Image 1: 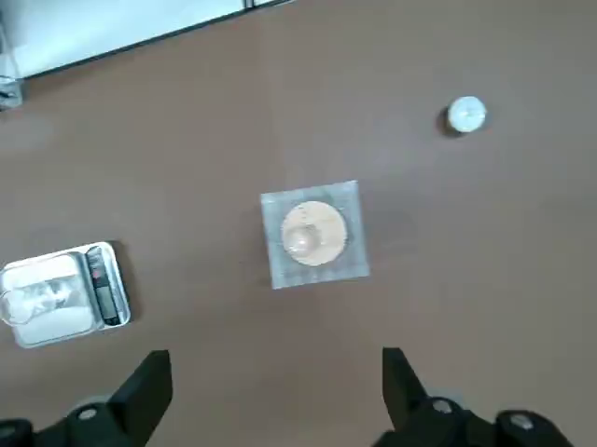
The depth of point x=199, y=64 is fifty-nine centimetres.
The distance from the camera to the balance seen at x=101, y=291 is sixty-one centimetres.
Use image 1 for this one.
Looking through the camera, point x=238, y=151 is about sixty centimetres away.
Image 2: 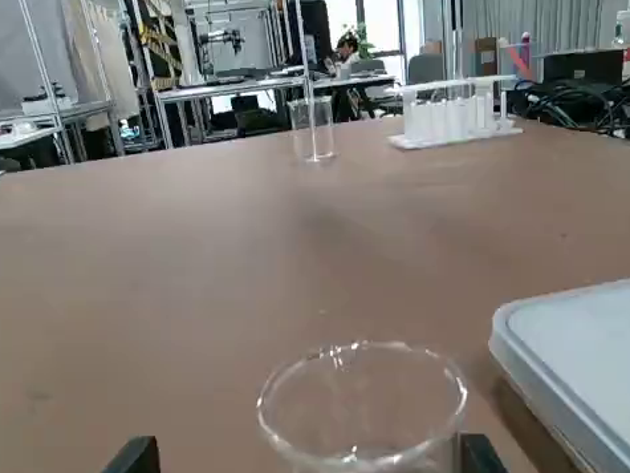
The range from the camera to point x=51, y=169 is one hundred nineteen centimetres.
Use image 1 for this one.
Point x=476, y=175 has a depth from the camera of fifty-seven centimetres.
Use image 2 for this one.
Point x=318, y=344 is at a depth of thirty-one centimetres.
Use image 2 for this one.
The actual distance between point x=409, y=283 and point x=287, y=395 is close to twenty-two centimetres.
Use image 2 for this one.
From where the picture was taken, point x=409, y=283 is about thirty-seven centimetres away.
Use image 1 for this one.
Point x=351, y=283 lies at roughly sixty centimetres from the camera.
